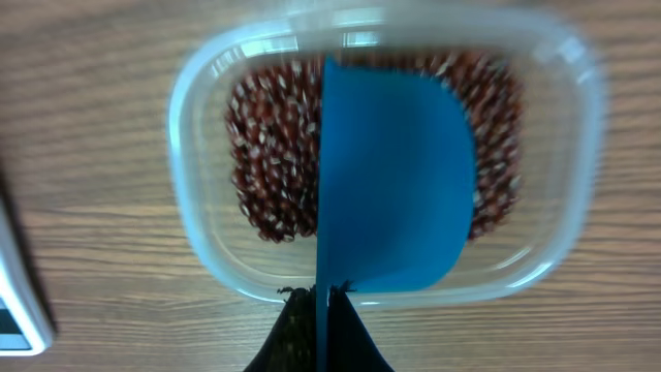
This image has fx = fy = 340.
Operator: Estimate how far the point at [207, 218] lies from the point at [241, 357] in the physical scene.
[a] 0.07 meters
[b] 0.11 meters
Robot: [b]
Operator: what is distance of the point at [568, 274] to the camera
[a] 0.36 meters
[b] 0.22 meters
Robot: [b]
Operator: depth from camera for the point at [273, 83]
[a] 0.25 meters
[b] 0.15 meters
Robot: [b]
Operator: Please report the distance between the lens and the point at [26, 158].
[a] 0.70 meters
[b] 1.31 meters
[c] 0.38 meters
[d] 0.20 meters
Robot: [d]
